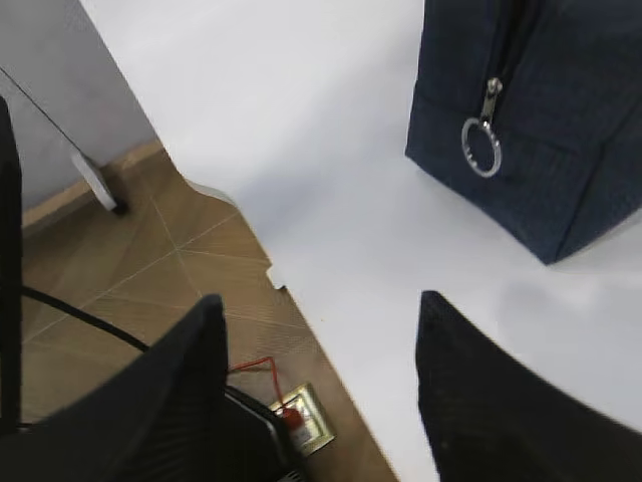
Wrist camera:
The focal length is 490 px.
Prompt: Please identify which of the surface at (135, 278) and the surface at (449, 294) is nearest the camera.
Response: the surface at (449, 294)

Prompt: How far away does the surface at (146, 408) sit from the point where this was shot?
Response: 7.2 cm

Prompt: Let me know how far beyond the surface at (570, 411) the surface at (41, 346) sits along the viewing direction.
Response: 106.2 cm

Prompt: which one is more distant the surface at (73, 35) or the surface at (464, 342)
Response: the surface at (73, 35)

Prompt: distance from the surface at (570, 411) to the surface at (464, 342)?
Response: 2.3 cm

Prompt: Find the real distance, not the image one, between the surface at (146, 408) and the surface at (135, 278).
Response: 117.5 cm

